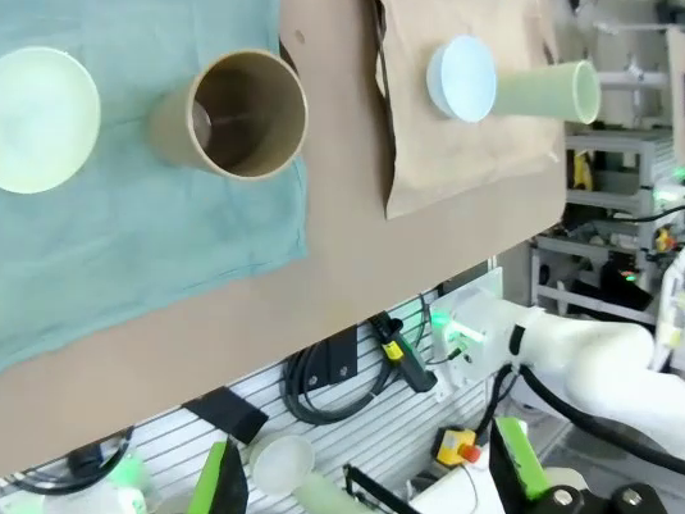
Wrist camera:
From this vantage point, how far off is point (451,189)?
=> 27.0in
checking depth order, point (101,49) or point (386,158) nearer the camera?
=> point (101,49)
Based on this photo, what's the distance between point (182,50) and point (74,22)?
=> 4.4in
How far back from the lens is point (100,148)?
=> 14.7in
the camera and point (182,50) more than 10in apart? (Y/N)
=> Y
